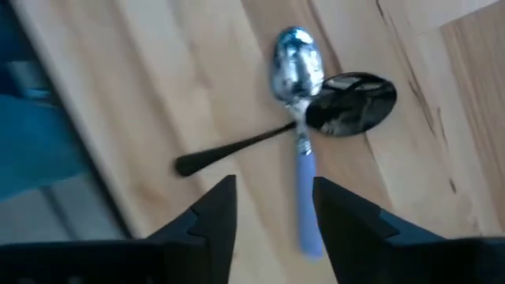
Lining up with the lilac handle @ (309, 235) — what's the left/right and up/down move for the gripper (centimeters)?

Right by 2.8 centimeters and down by 7.6 centimeters.

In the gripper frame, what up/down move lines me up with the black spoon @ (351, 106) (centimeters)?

Up by 2.1 centimeters.

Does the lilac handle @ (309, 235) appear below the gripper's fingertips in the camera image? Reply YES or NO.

YES.

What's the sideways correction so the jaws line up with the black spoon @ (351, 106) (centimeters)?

Right by 4.7 centimeters.

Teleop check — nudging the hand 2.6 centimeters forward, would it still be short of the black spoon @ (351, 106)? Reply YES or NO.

YES.

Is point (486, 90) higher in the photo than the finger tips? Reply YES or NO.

YES.

